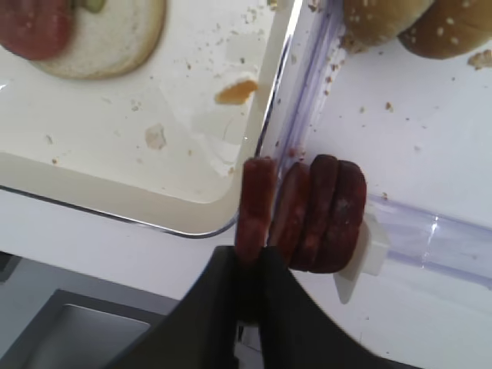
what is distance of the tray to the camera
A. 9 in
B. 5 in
A
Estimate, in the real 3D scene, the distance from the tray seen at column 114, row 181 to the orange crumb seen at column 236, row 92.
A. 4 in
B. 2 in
A
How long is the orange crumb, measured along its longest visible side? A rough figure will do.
1 in
